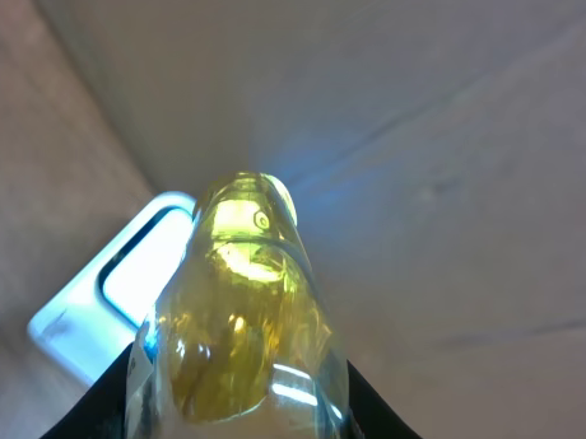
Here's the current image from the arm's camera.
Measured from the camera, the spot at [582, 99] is 20 cm away.
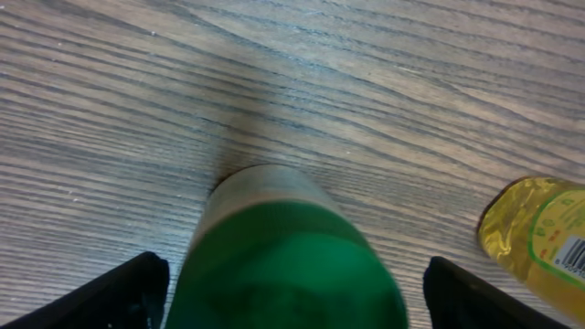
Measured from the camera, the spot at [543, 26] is 16 cm away.
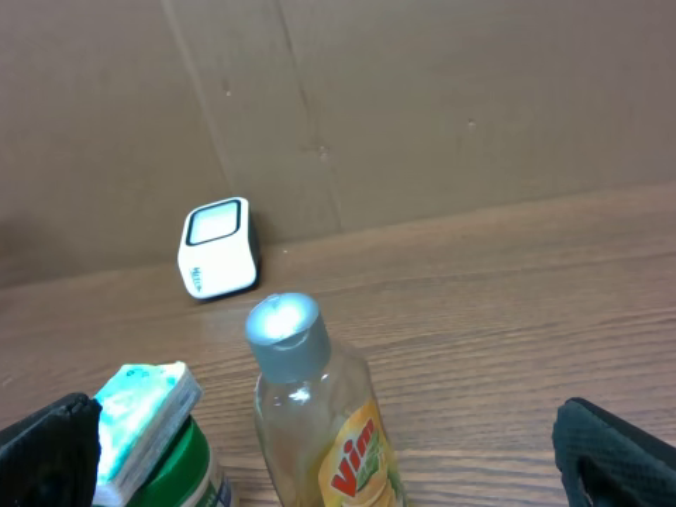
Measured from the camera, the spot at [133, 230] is 73 cm away.
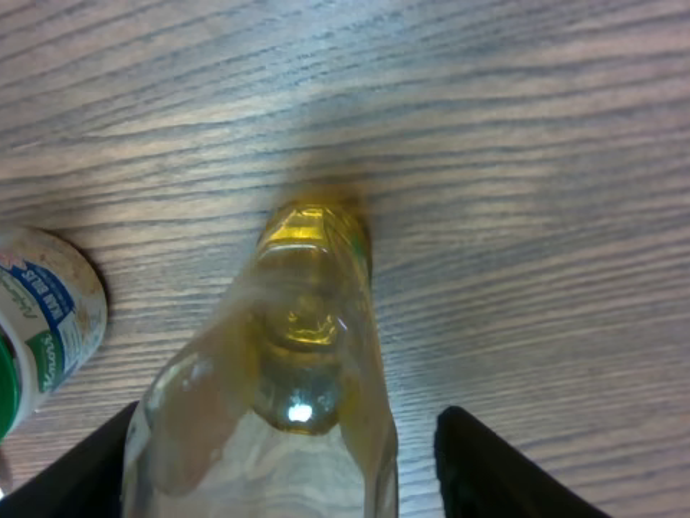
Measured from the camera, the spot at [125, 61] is 17 cm away.
